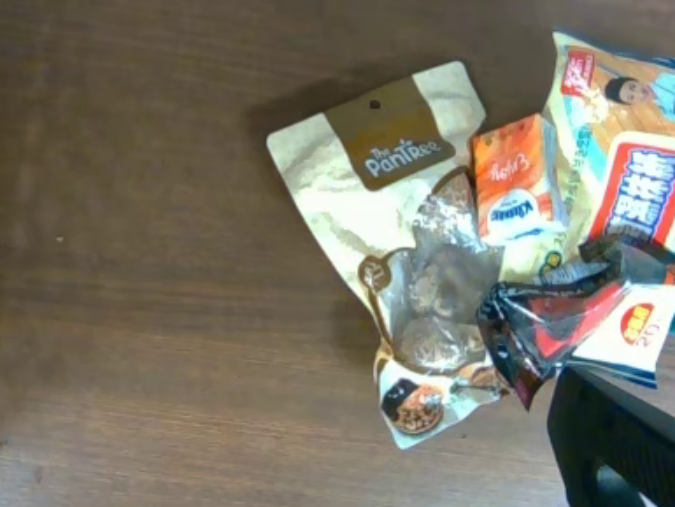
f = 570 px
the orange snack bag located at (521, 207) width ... 47 mm
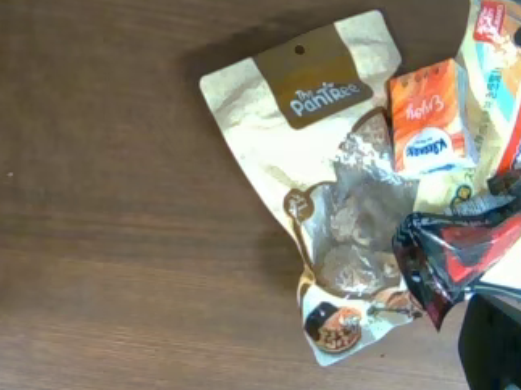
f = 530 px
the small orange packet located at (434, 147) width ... 47 mm
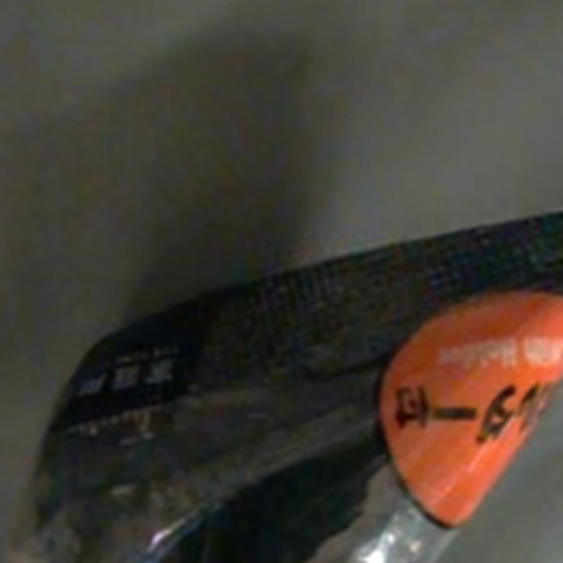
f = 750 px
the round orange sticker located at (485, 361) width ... 13 mm
